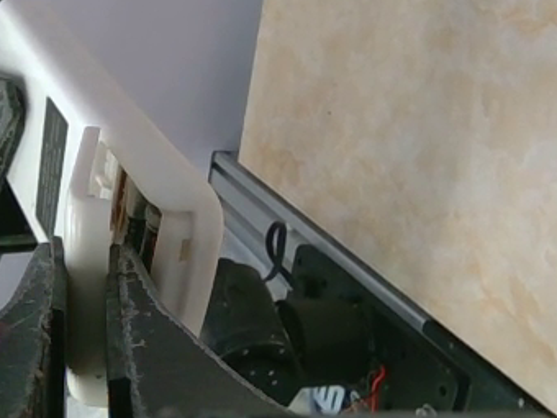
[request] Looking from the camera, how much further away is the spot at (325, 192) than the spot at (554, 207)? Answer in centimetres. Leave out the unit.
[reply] 19.0
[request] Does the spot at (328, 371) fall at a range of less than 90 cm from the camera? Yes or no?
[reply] Yes
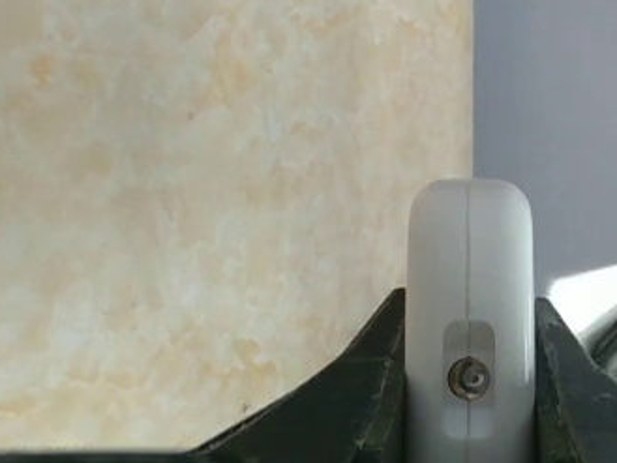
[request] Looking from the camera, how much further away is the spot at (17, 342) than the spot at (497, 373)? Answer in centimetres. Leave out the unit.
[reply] 27.9
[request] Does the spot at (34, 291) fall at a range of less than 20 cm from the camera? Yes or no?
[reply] No
